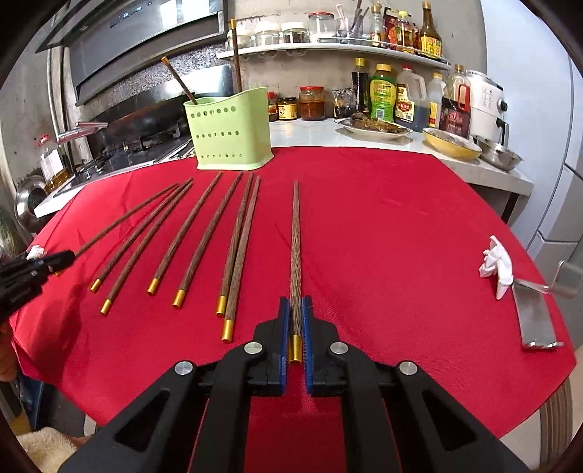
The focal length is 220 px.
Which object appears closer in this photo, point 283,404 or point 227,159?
point 283,404

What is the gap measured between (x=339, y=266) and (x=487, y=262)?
0.491ft

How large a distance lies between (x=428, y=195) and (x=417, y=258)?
0.470ft

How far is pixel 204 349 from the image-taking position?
0.441 feet

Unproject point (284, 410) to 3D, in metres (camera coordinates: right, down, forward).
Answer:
(-0.006, 0.093, 0.104)

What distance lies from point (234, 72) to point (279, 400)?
0.944 metres

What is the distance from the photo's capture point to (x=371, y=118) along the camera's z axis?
0.560 m

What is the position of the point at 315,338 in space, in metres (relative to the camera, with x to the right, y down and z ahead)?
(0.009, 0.037, 0.086)

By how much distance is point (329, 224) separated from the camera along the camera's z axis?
0.756ft

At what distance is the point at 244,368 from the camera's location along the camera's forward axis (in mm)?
67

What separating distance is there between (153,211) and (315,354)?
30.1 centimetres

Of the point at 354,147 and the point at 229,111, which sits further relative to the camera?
the point at 354,147

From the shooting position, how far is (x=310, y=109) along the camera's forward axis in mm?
669

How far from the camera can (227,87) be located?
2.212 ft

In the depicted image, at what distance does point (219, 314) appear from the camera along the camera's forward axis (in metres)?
0.153

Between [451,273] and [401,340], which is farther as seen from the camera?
[451,273]

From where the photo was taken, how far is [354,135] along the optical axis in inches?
20.90
